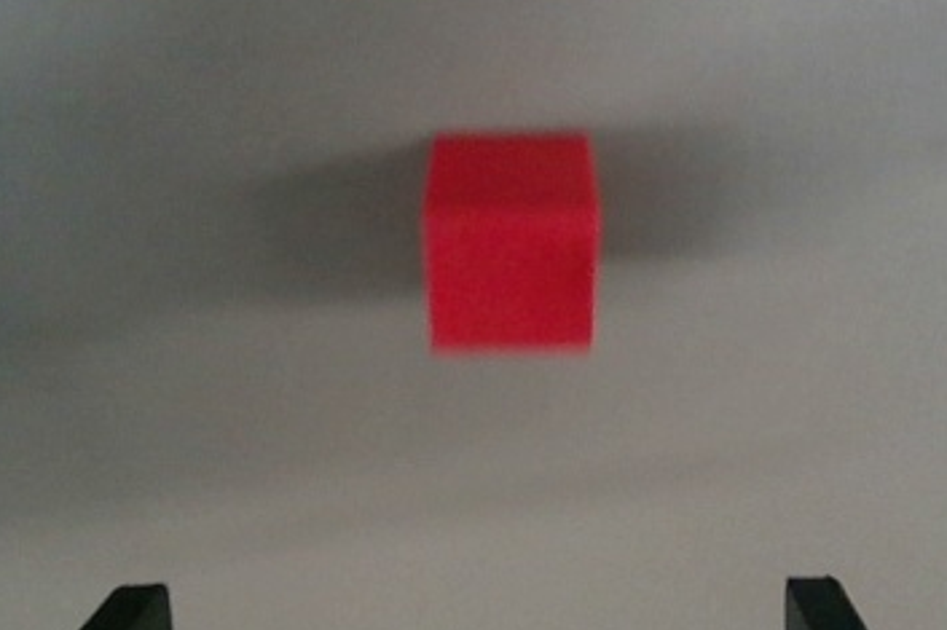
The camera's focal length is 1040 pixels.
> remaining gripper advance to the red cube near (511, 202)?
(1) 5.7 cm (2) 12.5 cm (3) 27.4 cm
1
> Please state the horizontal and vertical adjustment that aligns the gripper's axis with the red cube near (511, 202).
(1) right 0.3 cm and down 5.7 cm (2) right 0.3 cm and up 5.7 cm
2
